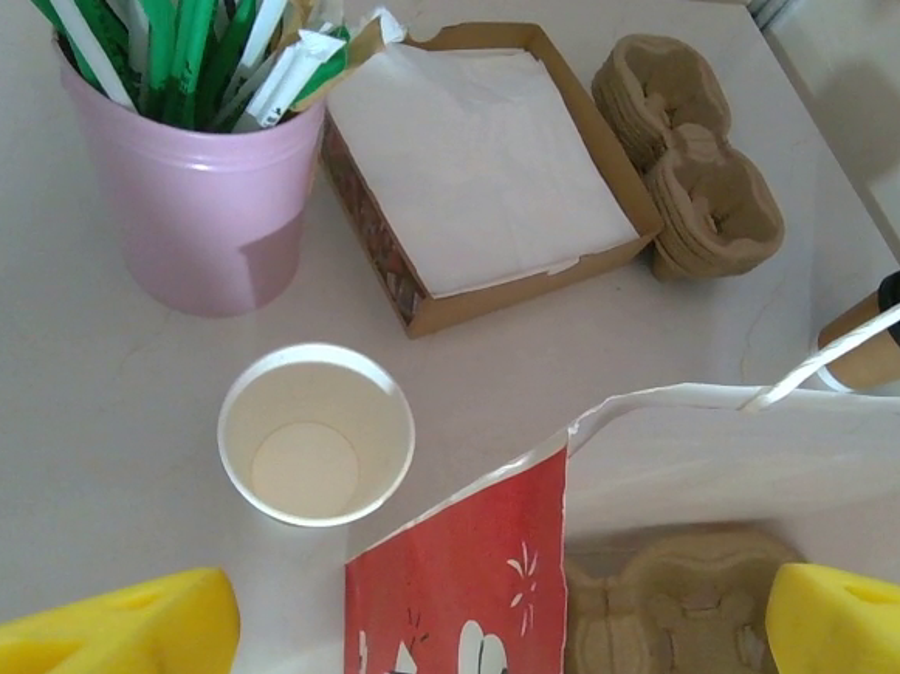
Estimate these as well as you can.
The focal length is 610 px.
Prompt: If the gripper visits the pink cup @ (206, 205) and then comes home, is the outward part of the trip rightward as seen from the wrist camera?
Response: no

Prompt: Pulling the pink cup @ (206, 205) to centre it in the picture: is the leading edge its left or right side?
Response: right

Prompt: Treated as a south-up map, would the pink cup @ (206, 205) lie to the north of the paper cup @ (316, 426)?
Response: no

